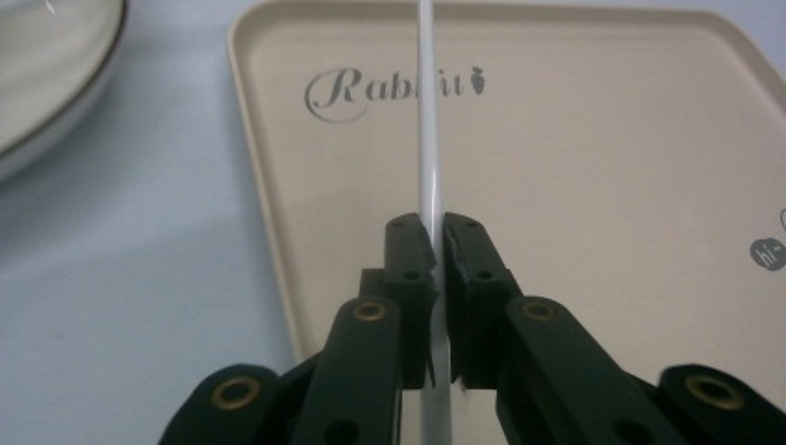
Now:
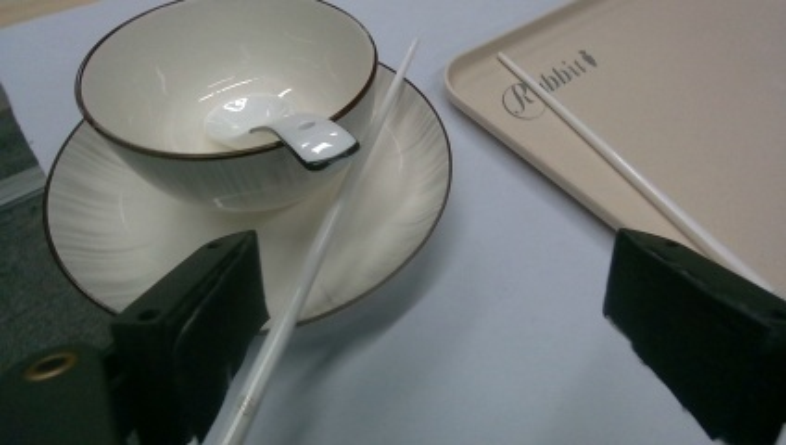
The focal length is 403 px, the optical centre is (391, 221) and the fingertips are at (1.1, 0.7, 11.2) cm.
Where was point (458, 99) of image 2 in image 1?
[233, 54]
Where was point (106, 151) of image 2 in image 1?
out of view
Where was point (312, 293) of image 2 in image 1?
out of view
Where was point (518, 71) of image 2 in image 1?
[365, 55]
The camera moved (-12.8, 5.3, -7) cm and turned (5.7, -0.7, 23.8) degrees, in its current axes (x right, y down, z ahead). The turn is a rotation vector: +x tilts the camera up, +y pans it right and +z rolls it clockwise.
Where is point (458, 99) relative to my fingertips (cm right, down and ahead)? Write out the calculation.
Match in image 1: (233, 54)
Lens distortion: small
Corrected for the turn = (233, 54) rotated by (-5.7, 0.7, -23.8) degrees = (199, 172)
Disparity in x = 199 - 458 = -259 px
Pixels from centre = 199 - 391 = -192 px
Depth = (focal length × move right - pixels from centre × move ahead) / disparity = (403 × (-12.8) - (-192) × (-7)) / (-259) = (-5158.4 - 1344) / (-259) = -6502.4 / (-259) = 25.1 cm
Right of the camera = (x - centre x) × depth / focal length = (458 - 391) × 25.1 / 403 = 4.2 cm
Down from the camera = (y - centre y) × depth / focal length = (99 - 221) × 25.1 / 403 = -7.6 cm
From the fingertips = (right, down, depth) - fingertips = (4.2, -7.6, 25.1) - (1.1, 0.7, 11.2) = (3.1, -8.3, 13.9) cm
If I closed now, would that point be between the fingertips? no
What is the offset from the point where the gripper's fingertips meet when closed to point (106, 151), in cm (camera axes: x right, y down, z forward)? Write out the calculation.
Match in image 1: out of view, so can't triangulate
Depth ≈ 20.0 cm
Right of the camera ≈ -14.3 cm
Down from the camera ≈ -3.6 cm
From the fingertips = (right, down, depth) - fingertips = (-14.3, -3.6, 20.0) - (1.1, 0.7, 11.2) = (-15.4, -4.3, 8.8) cm
If I closed now, would that point be between the fingertips? no
